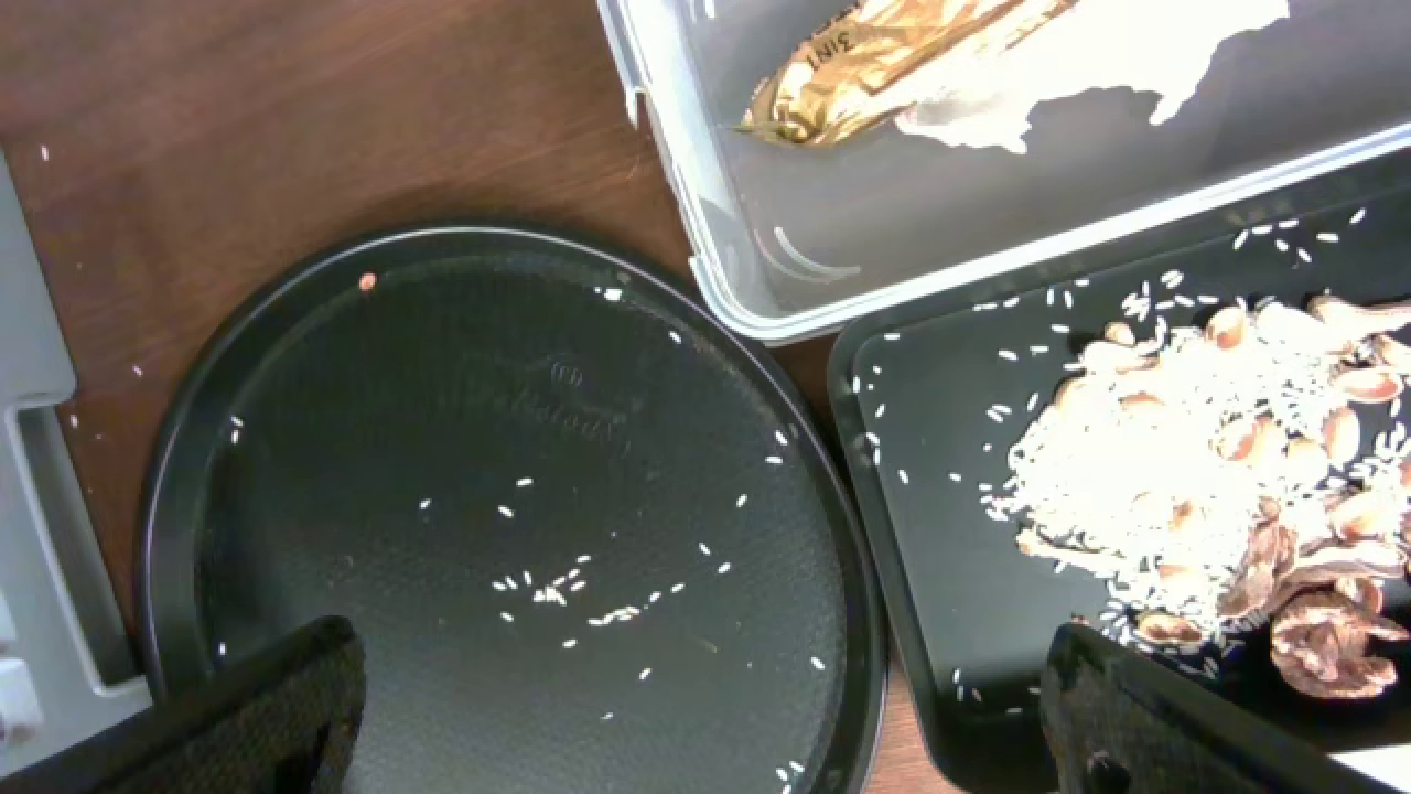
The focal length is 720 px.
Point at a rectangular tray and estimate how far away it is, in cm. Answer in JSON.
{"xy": [854, 228], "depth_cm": 28.9}
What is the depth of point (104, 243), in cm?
36.6
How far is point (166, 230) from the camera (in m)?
0.36
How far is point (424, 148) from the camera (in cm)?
32.8
